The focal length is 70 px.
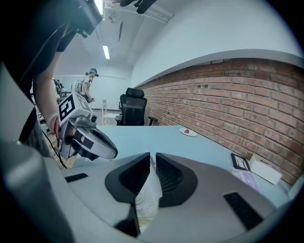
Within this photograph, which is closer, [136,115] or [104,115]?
[136,115]

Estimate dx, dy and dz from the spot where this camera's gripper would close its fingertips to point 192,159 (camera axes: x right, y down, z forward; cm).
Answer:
(18.1, 12.4, 16.1)

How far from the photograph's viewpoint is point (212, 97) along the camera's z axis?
1.584 feet

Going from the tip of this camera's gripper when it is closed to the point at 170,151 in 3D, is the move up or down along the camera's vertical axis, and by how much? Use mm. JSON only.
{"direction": "down", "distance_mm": 96}

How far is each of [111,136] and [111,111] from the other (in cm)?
399.2

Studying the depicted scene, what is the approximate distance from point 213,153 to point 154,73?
4.504 ft

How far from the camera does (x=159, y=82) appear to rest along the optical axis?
1.251 m

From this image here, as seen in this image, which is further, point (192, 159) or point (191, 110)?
point (191, 110)

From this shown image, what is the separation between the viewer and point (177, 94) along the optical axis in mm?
854

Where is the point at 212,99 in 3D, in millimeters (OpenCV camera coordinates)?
(489, -164, 483)

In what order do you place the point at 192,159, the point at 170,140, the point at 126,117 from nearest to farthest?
the point at 192,159 < the point at 170,140 < the point at 126,117

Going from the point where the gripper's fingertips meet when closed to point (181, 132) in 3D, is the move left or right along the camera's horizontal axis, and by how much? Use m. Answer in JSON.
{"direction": "right", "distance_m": 0.233}

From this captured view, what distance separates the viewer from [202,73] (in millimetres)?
541

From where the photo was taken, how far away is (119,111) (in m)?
3.908

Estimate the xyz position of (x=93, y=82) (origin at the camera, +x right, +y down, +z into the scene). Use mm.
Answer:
(-3388, -2067, 3103)

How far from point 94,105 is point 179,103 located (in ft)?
14.775

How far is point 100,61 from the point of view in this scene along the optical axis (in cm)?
289.9

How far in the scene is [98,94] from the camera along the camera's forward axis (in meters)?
3.345

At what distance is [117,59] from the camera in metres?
3.160

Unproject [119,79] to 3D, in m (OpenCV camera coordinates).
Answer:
(-1.971, -2.297, 3.661)

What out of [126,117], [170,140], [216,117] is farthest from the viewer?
[126,117]

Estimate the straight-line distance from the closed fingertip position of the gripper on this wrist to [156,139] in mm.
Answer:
302

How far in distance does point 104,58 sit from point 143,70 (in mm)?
3481

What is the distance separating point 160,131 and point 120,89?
164.95 inches

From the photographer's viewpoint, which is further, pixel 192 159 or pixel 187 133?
pixel 187 133

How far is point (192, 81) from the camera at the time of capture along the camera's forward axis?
646 millimetres

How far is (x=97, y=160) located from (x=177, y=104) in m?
0.886
